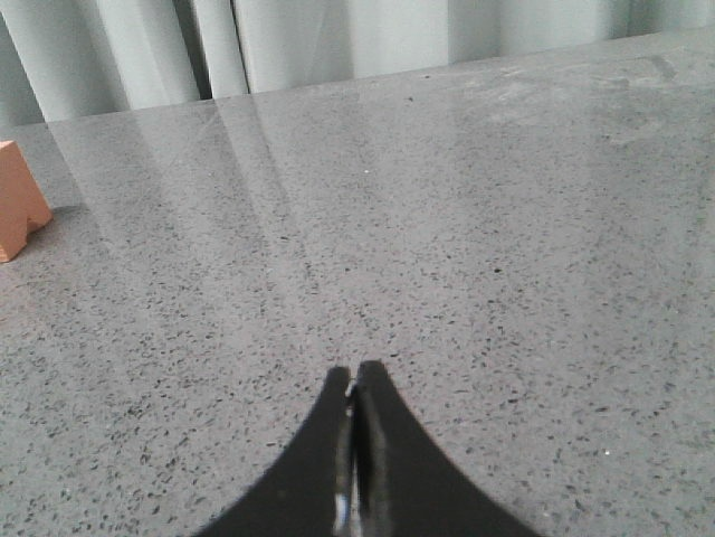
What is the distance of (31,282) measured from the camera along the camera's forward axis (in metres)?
0.33

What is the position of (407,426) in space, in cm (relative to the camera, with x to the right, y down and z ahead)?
(0.8, 2.7, 8.6)

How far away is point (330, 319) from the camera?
0.25 meters

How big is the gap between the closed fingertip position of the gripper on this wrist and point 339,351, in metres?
0.11

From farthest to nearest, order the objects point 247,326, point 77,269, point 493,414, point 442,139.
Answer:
point 442,139, point 77,269, point 247,326, point 493,414

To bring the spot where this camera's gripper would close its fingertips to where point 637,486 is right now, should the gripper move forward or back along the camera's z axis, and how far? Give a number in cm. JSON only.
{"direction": "forward", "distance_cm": 4.3}

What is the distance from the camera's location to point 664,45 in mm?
546

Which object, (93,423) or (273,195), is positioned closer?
(93,423)

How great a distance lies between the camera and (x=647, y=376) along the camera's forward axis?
193 mm

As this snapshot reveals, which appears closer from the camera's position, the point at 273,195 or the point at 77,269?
the point at 77,269

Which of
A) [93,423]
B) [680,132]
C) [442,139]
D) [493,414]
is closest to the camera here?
[493,414]

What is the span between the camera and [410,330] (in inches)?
9.19

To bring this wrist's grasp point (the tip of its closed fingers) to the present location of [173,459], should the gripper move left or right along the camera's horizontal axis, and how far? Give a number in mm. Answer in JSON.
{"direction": "left", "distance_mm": 66}

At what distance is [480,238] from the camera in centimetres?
28.8

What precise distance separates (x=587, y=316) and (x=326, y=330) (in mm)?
108

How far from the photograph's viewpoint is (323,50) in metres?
0.62

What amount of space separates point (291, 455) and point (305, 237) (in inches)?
9.61

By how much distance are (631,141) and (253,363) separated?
285mm

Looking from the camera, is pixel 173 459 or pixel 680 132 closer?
pixel 173 459

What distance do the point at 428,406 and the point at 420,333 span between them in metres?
0.04

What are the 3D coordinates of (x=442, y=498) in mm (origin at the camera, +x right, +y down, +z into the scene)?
(11, 30, 68)

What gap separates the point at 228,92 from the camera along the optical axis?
0.64m

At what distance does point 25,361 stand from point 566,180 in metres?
0.30

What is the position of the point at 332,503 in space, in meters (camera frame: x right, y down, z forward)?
(-0.003, 0.030, 0.066)

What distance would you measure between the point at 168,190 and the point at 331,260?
187mm

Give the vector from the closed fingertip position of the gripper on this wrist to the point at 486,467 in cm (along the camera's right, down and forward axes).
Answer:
(3.8, 3.4, 5.5)

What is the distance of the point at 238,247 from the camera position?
32.2 cm
